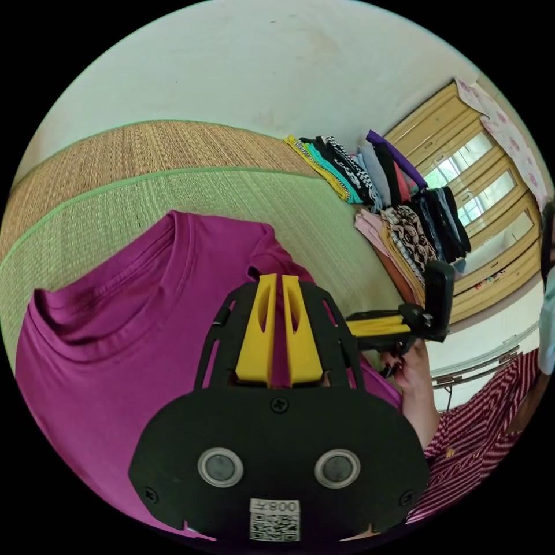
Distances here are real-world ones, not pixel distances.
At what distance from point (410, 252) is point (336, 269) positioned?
14.23 inches

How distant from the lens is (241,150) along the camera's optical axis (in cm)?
41.2

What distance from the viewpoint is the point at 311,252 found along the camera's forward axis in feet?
1.266

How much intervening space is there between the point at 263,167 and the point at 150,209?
0.372 m

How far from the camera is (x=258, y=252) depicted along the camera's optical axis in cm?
26.4

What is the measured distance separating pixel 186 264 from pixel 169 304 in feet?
0.194

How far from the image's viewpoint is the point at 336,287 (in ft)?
1.259

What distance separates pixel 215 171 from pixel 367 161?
1039 millimetres

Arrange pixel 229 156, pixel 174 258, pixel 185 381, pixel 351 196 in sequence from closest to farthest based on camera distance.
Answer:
pixel 185 381 < pixel 174 258 < pixel 229 156 < pixel 351 196

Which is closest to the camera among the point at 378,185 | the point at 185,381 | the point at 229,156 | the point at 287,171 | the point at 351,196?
the point at 185,381

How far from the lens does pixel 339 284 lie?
397 mm

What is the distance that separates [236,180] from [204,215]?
6.78 inches

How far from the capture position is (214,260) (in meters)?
0.228

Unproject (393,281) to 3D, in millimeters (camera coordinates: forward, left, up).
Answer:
(632, -510, 10)

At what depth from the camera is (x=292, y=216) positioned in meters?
0.400

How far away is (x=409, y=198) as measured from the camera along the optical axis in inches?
34.91

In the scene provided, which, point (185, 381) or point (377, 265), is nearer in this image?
point (185, 381)

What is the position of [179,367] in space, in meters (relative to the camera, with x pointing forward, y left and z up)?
(0.153, 0.116, -0.097)

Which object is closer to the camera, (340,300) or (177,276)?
(177,276)

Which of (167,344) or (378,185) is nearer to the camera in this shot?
(167,344)

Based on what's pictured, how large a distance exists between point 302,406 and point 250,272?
0.705 ft

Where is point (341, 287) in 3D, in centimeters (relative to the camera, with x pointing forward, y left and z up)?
(39.9, -15.8, -0.9)

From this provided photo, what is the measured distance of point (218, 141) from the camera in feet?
1.200
